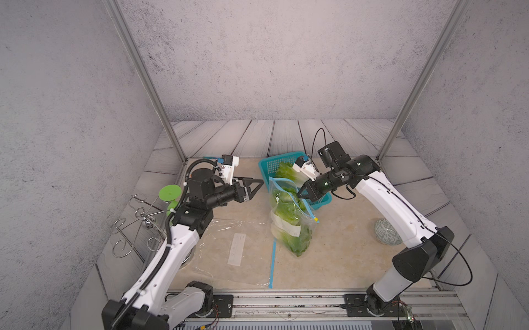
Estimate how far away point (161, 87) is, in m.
0.94
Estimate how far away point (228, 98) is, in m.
0.99
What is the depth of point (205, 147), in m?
1.22
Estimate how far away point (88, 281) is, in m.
0.62
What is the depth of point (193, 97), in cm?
98.4
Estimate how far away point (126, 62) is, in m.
0.80
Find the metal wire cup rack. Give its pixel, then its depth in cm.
(145, 215), 64.8 cm
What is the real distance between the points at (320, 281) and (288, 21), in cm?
98.7
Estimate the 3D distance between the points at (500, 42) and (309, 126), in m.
0.70
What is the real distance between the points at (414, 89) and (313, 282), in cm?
94.2
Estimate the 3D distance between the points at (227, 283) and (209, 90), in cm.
83.4
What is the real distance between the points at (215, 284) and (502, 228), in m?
0.95
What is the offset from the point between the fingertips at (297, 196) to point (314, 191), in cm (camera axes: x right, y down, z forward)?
4.0, -2.5, -9.6
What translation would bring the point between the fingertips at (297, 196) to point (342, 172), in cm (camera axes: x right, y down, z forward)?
9.1, -8.3, -20.0
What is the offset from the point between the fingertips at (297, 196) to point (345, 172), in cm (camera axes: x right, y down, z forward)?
9.6, -8.3, -21.1
